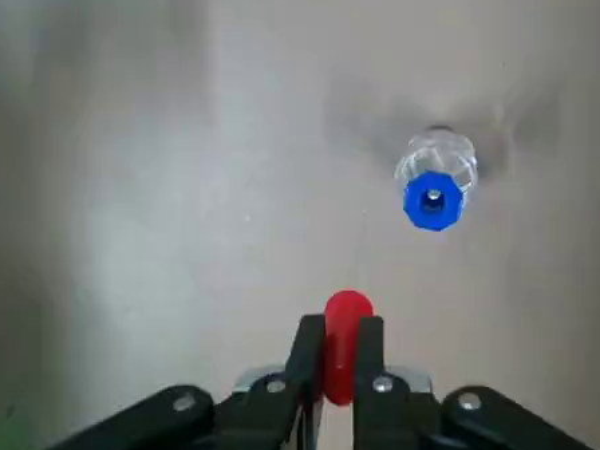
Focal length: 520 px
Along the approach direction, how far is the dropper bottle at <434, 180> past the fingertips?
Options: 3.7 inches | 2.3 inches | 6.0 inches
Answer: 6.0 inches
How big a vertical shift, in the gripper's own frame, aims the gripper at the dropper bottle at <434, 180>?
Options: down by 1.0 inches | up by 1.0 inches
Answer: up by 1.0 inches
